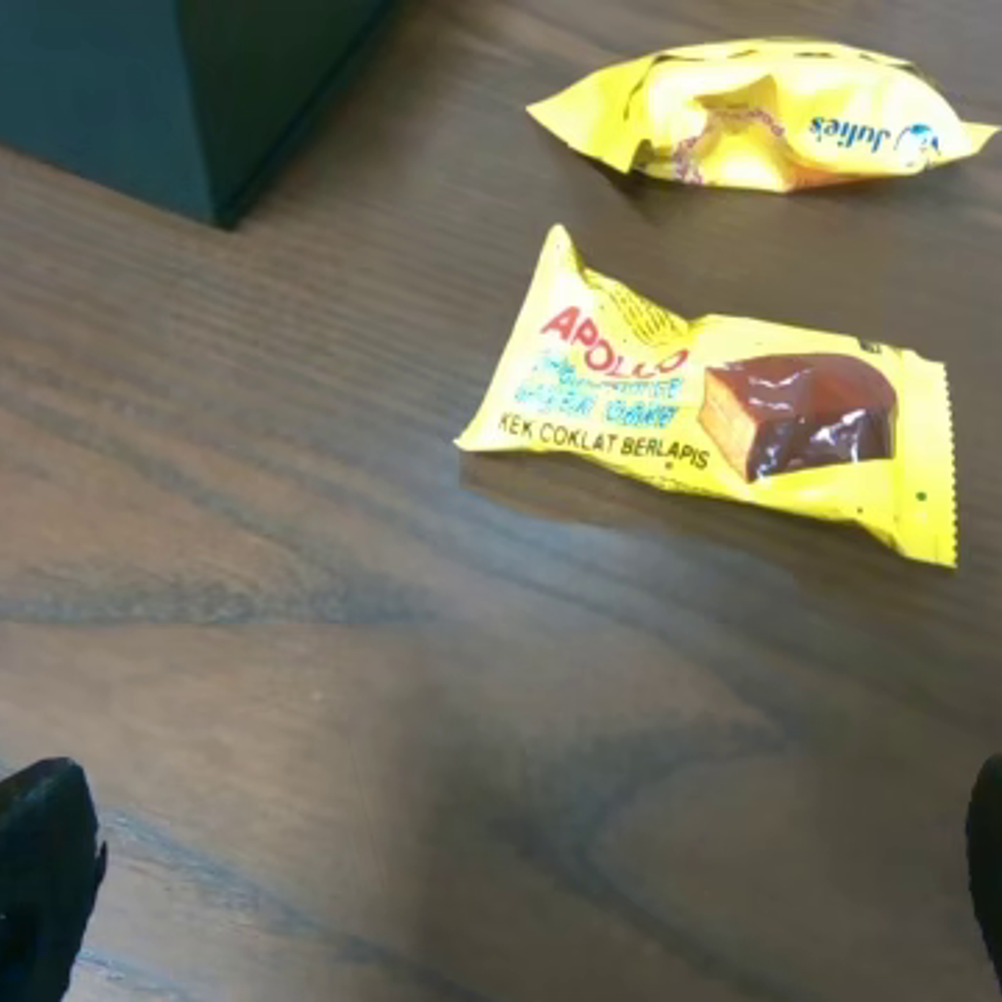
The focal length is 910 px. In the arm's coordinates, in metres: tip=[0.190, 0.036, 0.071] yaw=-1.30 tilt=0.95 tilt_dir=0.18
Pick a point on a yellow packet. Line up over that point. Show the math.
Yellow packet: pixel (789, 418)
Going straight down, the gripper lands at: (457, 904)
Offset right in the image ≈ 0.066 m
Offset up in the image ≈ 0.095 m
Image right, in the arm's axes = (cos(yaw), sin(yaw)) = (cos(-1.30), sin(-1.30)) = (0.267, -0.964)
Image up, in the arm's axes = (-sin(yaw), cos(yaw)) = (0.964, 0.267)
Move = offset right × image right + offset up × image up = 0.066 × (0.267, -0.964) + 0.095 × (0.964, 0.267) = (0.109, -0.038) m
New position = tip + move = (0.190, 0.036) + (0.109, -0.038) = (0.299, -0.002) m
Distance to move = √(0.109² + (-0.038)²) = 0.115 m
Already lined up (within 0.02 m)? 0.115 ≥ 0.02, so no
